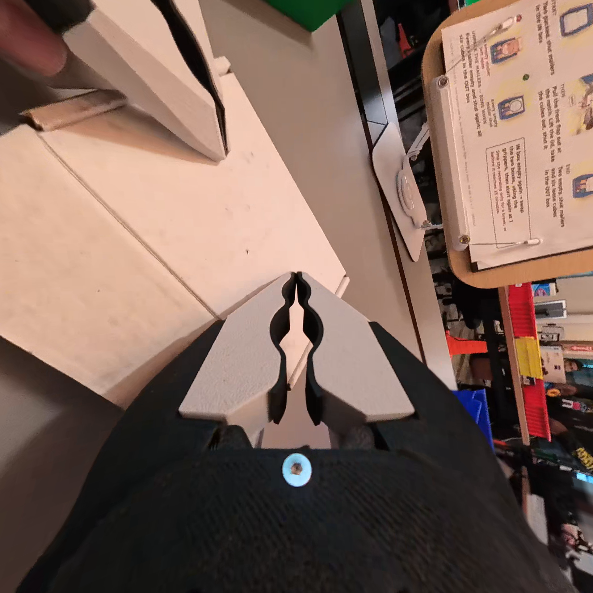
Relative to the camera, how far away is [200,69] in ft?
0.314

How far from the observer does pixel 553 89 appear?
0.939ft

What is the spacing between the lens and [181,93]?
0.288 ft

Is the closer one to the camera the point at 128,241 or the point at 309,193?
the point at 128,241

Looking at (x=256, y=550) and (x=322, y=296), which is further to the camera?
(x=322, y=296)

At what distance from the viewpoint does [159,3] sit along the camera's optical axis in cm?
8.1

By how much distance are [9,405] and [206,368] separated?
0.100 meters

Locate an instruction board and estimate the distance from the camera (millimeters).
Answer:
(513,128), 301 millimeters

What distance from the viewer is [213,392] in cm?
6.9

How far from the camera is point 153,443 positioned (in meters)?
0.058

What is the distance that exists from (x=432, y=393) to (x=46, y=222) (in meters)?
0.132

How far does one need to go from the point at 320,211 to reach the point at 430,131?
0.201 m

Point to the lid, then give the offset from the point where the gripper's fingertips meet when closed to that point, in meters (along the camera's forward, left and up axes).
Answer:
(160, 208), offset (-0.047, 0.058, 0.023)

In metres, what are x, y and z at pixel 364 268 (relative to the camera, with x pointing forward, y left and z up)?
(0.339, -0.093, 0.038)

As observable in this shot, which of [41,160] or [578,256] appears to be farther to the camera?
[578,256]

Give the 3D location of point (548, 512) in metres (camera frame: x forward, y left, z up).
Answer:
(2.379, -2.408, -2.063)

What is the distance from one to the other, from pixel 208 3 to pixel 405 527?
1.038ft

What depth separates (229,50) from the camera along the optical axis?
0.204 metres

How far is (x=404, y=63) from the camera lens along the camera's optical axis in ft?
2.054
